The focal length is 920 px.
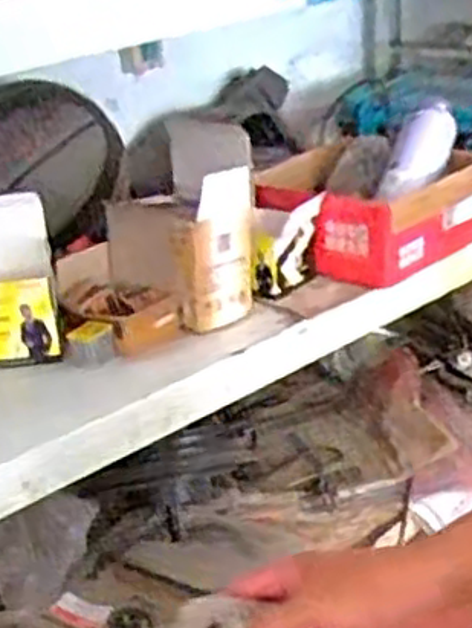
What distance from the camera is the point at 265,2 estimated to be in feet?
2.995

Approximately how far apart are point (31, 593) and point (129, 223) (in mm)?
475

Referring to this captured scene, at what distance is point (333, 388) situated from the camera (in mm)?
1541

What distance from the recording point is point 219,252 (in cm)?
102.9

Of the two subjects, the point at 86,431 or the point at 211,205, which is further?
the point at 211,205

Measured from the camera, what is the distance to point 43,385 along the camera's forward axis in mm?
966

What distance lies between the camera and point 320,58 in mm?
1788

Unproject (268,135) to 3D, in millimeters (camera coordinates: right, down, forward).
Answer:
(41, -238, 1323)

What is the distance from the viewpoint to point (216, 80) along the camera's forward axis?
166.2cm

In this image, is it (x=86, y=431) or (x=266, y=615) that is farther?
(x=86, y=431)

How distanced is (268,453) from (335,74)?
0.766m

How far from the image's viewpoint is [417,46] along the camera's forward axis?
1773 mm

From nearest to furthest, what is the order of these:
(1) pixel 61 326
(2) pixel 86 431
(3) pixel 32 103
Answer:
(2) pixel 86 431, (1) pixel 61 326, (3) pixel 32 103

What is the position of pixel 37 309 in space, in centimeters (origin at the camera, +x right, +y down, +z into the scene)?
(-21.0, -0.4, 97.3)

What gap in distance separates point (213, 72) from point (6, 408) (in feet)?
2.904

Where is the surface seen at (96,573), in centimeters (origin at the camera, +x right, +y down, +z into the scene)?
(-17.6, 32.9, 113.3)

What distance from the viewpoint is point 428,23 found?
1.806 m

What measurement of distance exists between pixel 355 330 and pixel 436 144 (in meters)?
0.258

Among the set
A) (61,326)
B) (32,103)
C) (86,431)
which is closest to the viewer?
(86,431)

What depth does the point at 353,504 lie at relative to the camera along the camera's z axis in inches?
52.33

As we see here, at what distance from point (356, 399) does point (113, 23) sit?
87.6cm

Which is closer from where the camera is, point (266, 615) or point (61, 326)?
point (266, 615)

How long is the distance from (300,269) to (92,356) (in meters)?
0.285
